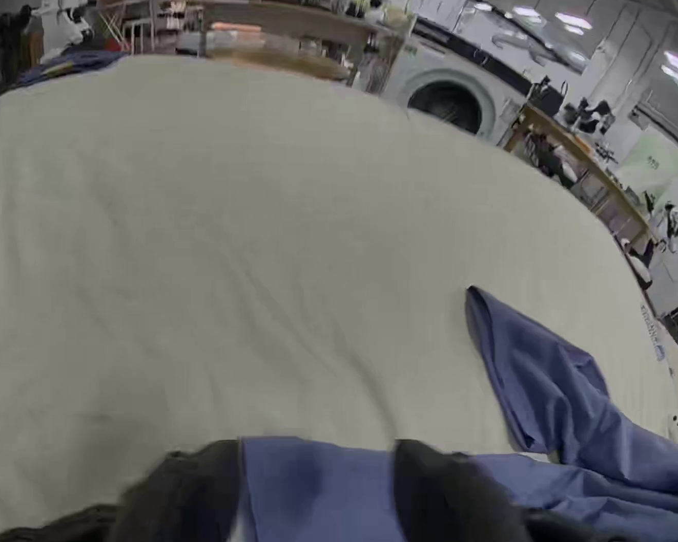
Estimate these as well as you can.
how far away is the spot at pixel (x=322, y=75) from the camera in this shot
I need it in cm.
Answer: Approximately 118.2cm.
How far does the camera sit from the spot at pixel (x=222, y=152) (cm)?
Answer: Approximately 29.9cm.
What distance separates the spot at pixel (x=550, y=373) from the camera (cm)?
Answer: Approximately 24.2cm.
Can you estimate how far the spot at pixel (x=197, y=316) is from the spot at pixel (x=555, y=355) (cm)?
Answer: Approximately 33.9cm.
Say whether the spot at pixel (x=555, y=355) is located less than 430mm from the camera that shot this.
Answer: Yes.
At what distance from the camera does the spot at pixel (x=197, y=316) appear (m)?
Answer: Approximately 0.176m.
